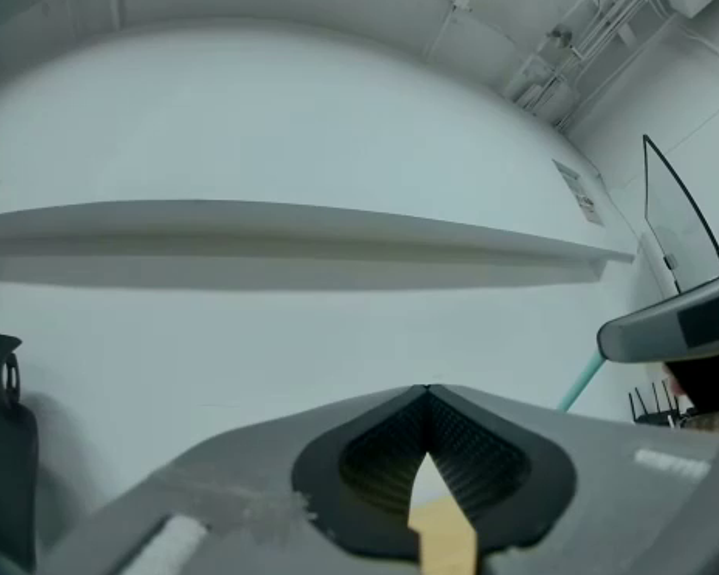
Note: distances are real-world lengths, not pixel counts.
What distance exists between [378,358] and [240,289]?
1.266 ft

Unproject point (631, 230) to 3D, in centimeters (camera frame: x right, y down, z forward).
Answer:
(207.7, -40.5, 101.3)

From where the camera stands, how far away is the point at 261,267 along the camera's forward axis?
2.007 ft

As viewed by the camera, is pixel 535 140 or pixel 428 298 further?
pixel 535 140

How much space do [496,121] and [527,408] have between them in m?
1.562

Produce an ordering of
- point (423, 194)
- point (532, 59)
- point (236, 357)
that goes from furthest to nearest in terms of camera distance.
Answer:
point (532, 59) → point (423, 194) → point (236, 357)

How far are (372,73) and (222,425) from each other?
140.9 cm

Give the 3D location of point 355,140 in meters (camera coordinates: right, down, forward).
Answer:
(-0.029, -0.448, 0.643)

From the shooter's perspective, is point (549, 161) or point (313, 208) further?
point (549, 161)

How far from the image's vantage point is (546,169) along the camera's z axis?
95.0 cm

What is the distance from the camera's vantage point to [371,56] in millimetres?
949

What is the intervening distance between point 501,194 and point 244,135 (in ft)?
2.872

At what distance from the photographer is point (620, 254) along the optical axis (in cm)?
92.2

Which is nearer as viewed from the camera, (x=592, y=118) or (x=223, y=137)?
(x=223, y=137)

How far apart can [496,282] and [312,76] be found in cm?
109.9

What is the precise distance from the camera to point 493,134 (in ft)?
3.021

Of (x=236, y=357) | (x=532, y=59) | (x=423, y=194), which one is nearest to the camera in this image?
(x=236, y=357)

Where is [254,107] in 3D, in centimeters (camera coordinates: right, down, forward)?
(-35.8, -54.4, 61.1)

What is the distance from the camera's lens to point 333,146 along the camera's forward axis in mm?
612

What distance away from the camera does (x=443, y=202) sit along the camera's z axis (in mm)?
627

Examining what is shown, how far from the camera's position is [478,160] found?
770mm

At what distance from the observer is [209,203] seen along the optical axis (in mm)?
487

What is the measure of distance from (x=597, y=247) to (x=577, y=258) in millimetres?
135
